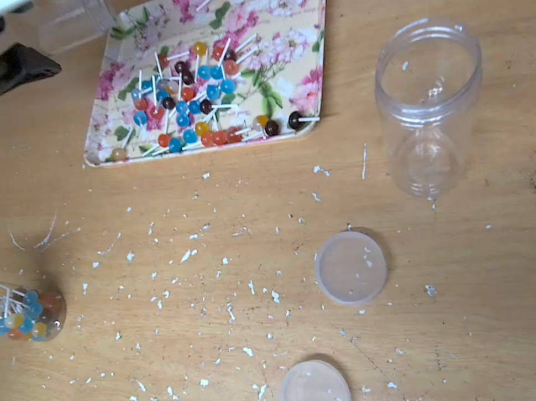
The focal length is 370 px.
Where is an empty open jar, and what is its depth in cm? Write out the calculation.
Pixel: (427, 106)
Edge pixels: (375, 97), (470, 116)
Apparent size = √((470 − 375)² + (116 − 97)²) = 97 px
Actual size ≈ 5.1 cm
Depth = focal length × actual size / apparent size = 370 × 5.1 / 97 = 19.5 cm
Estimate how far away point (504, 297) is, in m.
0.253
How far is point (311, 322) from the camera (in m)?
0.304
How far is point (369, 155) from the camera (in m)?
0.318
